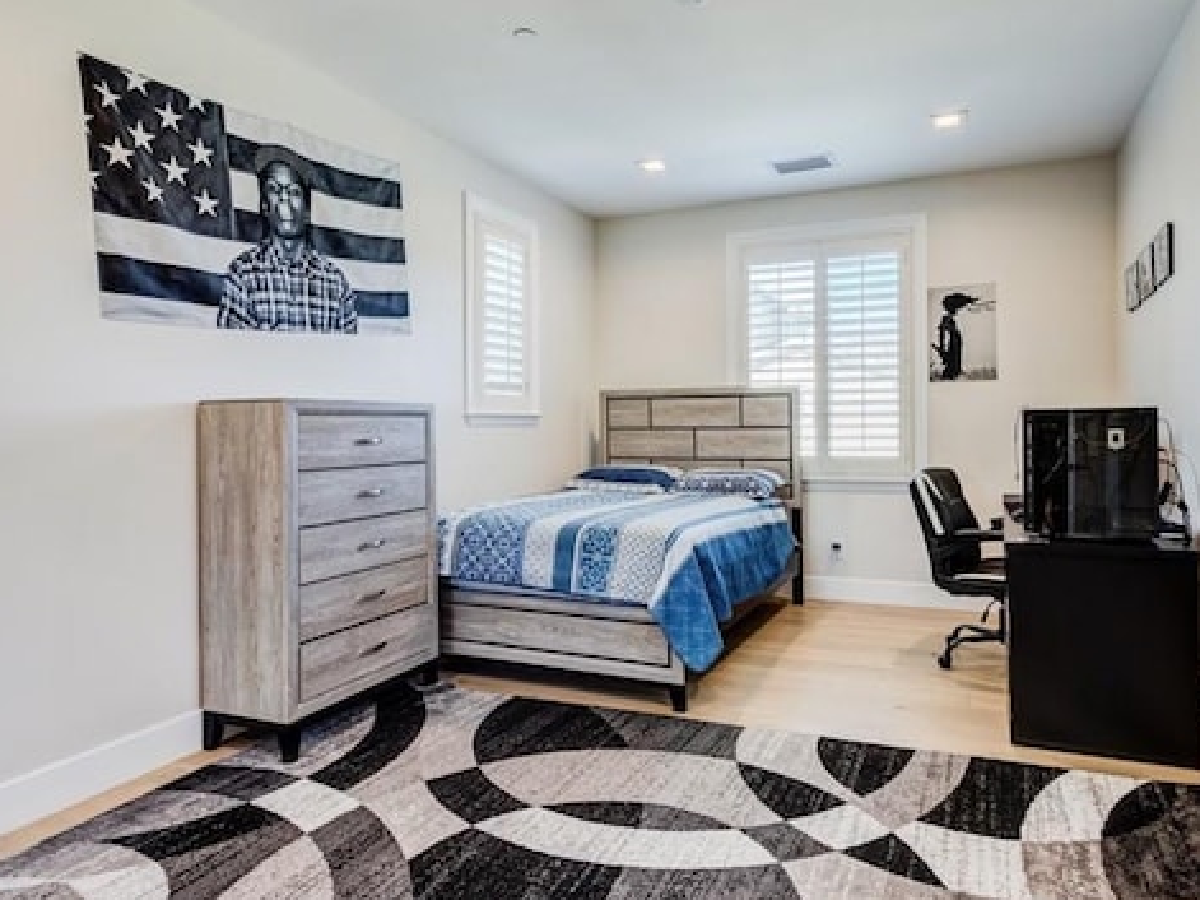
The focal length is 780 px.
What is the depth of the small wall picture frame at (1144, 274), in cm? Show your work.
Opposite edges: (1143, 247), (1145, 300)
True size: about 24.6 cm
Size in pixels = sqrt((1145 - 1143)^2 + (300 - 247)^2) = 53 px
Distance = focal length * true size / size in pixels = 780 * 24.6 / 53 = 362.0 cm
